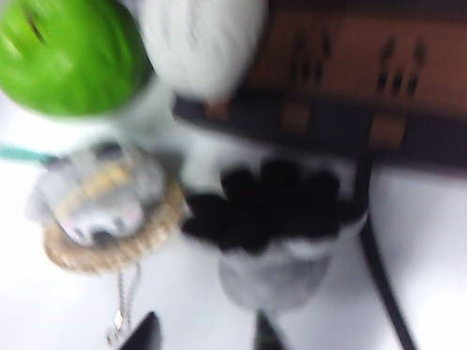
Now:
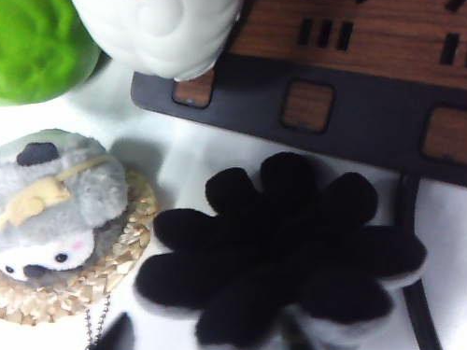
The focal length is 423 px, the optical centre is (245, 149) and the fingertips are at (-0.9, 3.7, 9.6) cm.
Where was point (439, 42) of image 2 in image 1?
[375, 78]
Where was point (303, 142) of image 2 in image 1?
[292, 141]
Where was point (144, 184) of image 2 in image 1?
[172, 180]
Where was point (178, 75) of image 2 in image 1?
[213, 96]
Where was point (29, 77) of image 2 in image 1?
[96, 97]
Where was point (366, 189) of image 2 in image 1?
[332, 182]
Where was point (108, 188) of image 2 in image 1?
[156, 174]
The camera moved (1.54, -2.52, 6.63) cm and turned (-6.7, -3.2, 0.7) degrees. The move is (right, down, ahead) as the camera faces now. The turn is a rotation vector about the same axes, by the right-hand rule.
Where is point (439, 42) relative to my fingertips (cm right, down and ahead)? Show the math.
In image 1: (375, 78)
Lens distortion: small
Without the rotation = (375, 78) rotated by (6.7, 3.2, -0.7) degrees = (404, 22)
Shift in x = 404 - 439 = -35 px
Pixels from centre = 404 - 245 = 159 px
Depth = (focal length * move right - pixels from centre * move ahead) / shift = (423 * 1.54 - 159 * 6.63) / (-35) = (651.42 - 1054.17) / (-35) = -402.75 / (-35) = 11.5 cm
Right of the camera = (x - centre x) * depth / focal length = (439 - 245) * 11.5 / 423 = 5.3 cm
Down from the camera = (y - centre y) * depth / focal length = (42 - 149) * 11.5 / 423 = -2.9 cm
From the fingertips = (right, down, depth) - fingertips = (5.3, -2.9, 11.5) - (-0.9, 3.7, 9.6) = (6.2, -6.6, 1.9) cm
Is that point where the fingertips would close? no
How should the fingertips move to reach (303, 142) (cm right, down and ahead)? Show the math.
In image 1: (292, 141)
Lens distortion: small
Without the rotation = (292, 141) rotated by (6.7, 3.2, -0.7) degrees = (316, 90)
Shift in y = 90 - 142 = -52 px
Pixels from centre = 90 - 149 = -59 px
Depth = (focal length * move down - pixels from centre * move ahead) / shift = (423 * (-2.52) - (-59) * 6.63) / (-52) = (-1065.96 - (-391.17)) / (-52) = -674.79 / (-52) = 13.0 cm
Right of the camera = (x - centre x) * depth / focal length = (303 - 245) * 13.0 / 423 = 1.8 cm
Down from the camera = (y - centre y) * depth / focal length = (142 - 149) * 13.0 / 423 = -0.2 cm
From the fingertips = (right, down, depth) - fingertips = (1.8, -0.2, 13.0) - (-0.9, 3.7, 9.6) = (2.7, -3.9, 3.4) cm
Is that point where the fingertips would close? no
